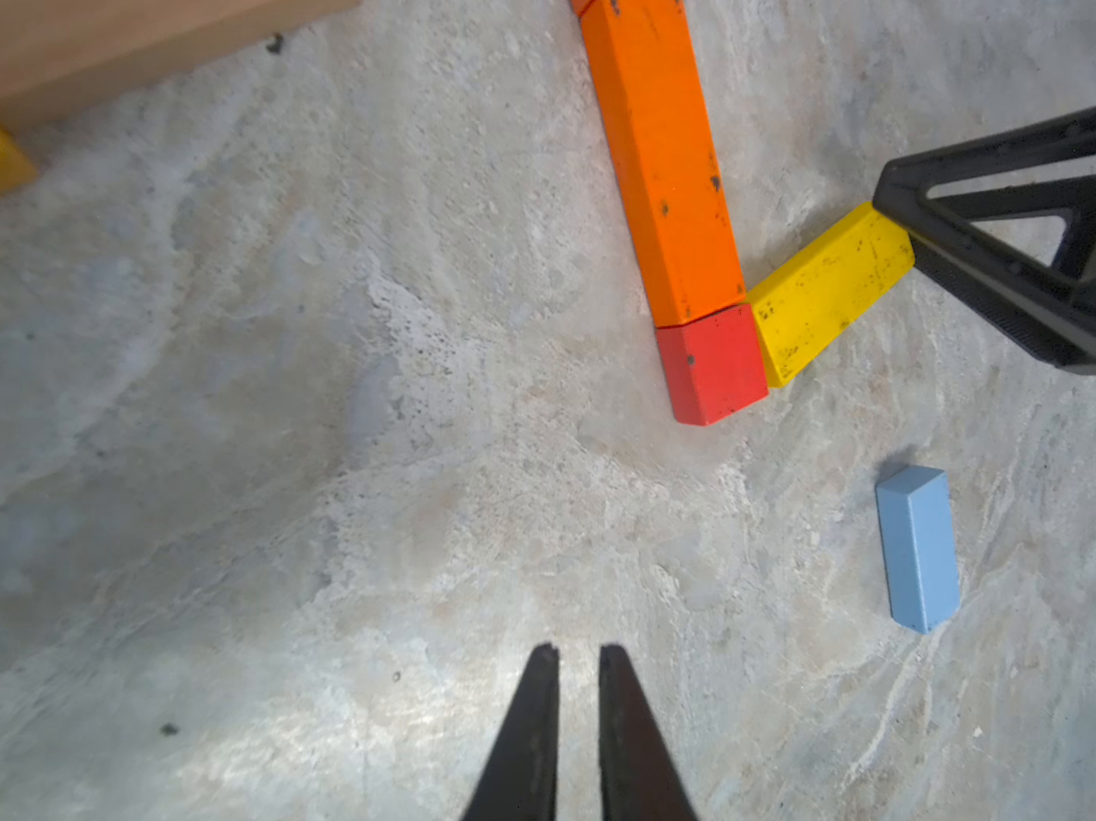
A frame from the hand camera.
Distance of the blue block near (920,560) from the lens? Answer in a sentence. -> The depth is 0.218 m.
please estimate depth for the small red square block near (708,350)
Answer in a sentence. -> It's roughly 0.161 m from the lens.
Camera distance of the yellow wooden bar near (827,285)? Tell me briefly. -> 0.186 m, roughly.
i wonder if the blue block near (920,560) is wider than 0.07 m
True or false? -> false
